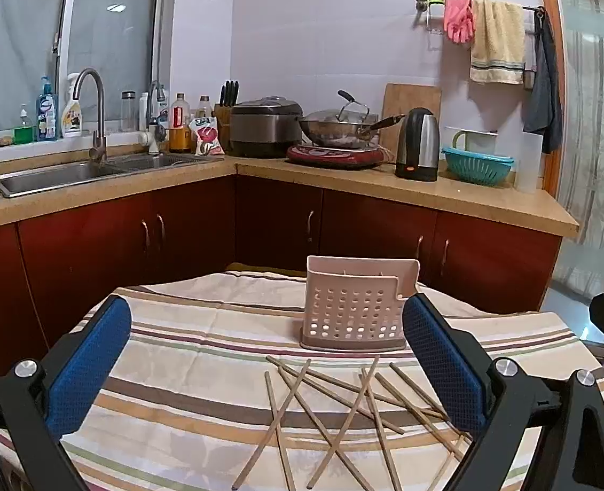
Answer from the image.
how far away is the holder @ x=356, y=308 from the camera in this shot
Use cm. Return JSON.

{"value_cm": 49.7}

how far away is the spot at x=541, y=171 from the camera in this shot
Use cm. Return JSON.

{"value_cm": 106.5}

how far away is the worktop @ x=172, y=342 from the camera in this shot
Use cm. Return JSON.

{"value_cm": 50.4}

